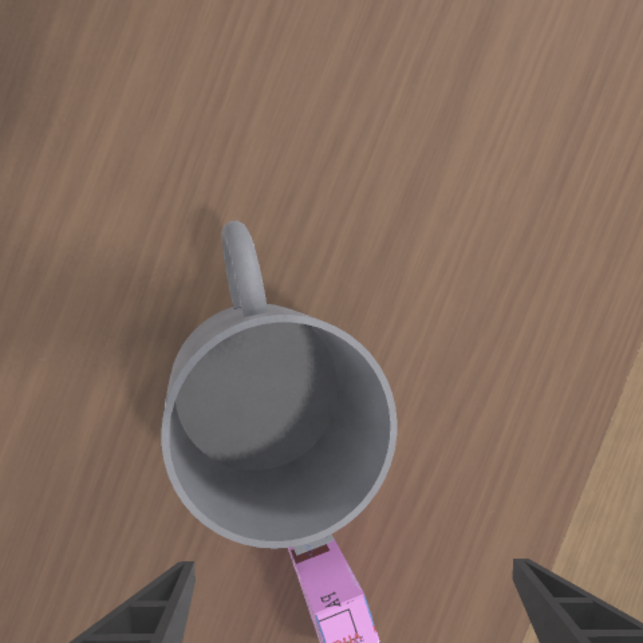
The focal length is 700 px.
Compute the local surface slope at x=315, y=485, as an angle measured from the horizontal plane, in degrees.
89 degrees
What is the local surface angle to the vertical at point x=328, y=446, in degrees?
1 degree
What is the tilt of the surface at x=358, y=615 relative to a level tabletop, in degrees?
0 degrees
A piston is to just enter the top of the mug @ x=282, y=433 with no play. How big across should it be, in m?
0.084 metres
